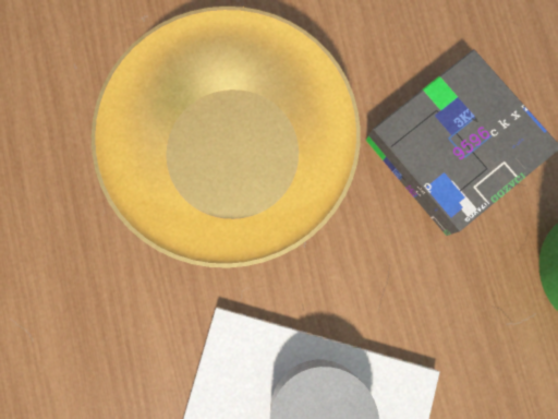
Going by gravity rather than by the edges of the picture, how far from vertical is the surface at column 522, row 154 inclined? 90 deg
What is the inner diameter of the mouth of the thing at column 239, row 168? 11.9 cm
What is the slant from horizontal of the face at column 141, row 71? 64 deg
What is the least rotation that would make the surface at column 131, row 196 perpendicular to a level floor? 30 deg
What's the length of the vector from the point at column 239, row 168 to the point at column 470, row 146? 11.6 cm
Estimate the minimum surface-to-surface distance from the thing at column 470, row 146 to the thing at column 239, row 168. 1.4 cm
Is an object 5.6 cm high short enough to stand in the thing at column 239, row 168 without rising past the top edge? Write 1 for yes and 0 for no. 0
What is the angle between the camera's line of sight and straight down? 8 deg
